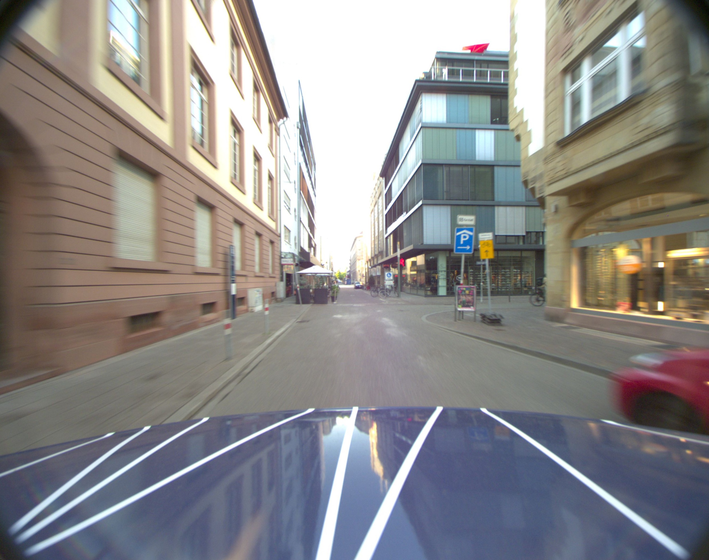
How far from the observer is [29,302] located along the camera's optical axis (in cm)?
374

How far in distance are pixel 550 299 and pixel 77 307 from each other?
38.6 feet

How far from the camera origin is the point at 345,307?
48.7ft

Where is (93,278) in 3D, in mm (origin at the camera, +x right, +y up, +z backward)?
(-4650, 79, -4407)

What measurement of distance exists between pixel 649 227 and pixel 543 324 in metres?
4.22

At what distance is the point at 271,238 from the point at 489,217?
55.5ft

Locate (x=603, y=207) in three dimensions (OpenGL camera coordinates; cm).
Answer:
(648, 196, -652)

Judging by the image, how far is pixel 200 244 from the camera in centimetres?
827

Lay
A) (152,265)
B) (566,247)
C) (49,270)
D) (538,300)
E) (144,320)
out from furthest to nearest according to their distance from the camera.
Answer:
(538,300), (566,247), (152,265), (144,320), (49,270)

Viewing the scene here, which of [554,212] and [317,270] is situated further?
[317,270]

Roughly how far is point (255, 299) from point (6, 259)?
26.6 feet

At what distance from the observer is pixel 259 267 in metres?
14.1

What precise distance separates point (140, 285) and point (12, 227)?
79.4 inches

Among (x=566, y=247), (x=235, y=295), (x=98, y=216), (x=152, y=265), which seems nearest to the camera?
(x=98, y=216)

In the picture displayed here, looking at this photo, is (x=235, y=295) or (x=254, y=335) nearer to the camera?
(x=254, y=335)

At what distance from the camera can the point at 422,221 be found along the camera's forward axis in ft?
66.3

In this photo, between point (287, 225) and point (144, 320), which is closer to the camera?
point (144, 320)

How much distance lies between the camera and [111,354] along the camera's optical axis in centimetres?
468

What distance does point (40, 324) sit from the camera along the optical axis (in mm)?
3714

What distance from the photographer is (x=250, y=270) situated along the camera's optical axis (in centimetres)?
1210

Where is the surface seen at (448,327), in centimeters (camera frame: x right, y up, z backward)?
(304, -145, -817)

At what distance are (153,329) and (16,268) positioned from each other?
2603 mm

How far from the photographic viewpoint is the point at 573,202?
698 cm
